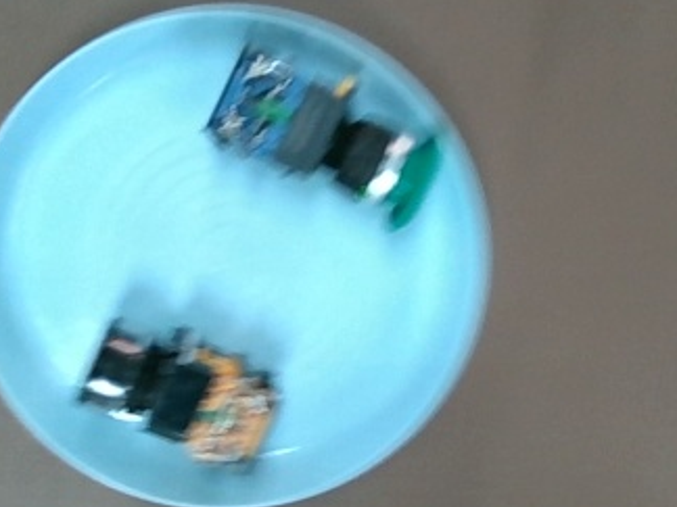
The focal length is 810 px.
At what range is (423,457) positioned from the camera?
334mm

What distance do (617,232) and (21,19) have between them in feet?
0.79

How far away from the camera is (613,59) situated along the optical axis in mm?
311

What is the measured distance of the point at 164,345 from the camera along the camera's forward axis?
0.985 feet

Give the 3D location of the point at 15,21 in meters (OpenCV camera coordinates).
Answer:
(-0.113, -0.082, 0.287)

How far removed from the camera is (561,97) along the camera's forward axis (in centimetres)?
31.2

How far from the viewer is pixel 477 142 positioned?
31.2 centimetres

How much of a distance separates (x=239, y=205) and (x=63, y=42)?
0.278 feet

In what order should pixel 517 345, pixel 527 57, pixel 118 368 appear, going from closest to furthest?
pixel 118 368
pixel 527 57
pixel 517 345

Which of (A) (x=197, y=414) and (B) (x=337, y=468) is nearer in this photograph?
(A) (x=197, y=414)

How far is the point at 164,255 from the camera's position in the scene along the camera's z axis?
1.007ft

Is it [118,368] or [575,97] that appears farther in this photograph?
[575,97]

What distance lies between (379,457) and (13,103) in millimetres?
188

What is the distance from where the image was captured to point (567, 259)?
0.32 meters

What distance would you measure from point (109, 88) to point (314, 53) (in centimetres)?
7.4

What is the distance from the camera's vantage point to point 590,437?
1.114 feet

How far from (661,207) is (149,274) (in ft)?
0.67

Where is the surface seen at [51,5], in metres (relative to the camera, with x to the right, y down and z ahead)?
(-0.101, -0.088, 0.287)

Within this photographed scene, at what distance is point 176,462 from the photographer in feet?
1.03

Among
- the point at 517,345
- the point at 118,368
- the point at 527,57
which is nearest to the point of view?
the point at 118,368

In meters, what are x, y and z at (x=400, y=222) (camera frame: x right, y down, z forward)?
(0.022, -0.011, 0.289)

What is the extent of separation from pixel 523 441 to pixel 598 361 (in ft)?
0.15

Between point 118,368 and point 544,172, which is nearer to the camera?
point 118,368
